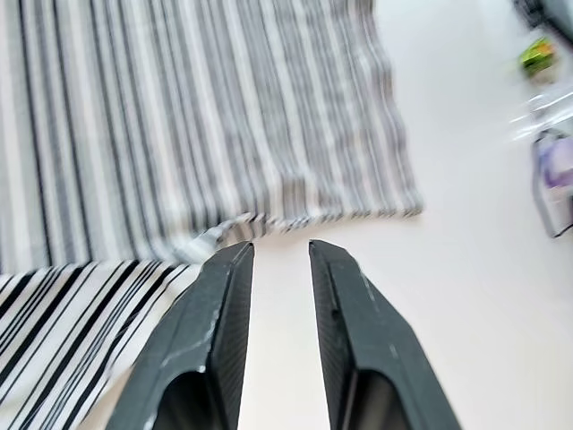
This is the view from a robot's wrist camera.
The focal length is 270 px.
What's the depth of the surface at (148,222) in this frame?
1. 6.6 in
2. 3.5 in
1
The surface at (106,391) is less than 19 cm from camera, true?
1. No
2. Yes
2
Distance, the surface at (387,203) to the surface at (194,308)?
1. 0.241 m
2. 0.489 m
1
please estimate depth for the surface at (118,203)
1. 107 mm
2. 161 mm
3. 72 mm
2
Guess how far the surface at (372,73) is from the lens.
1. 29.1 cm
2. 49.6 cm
1
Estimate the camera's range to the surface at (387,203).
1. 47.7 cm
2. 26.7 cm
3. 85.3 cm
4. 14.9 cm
2
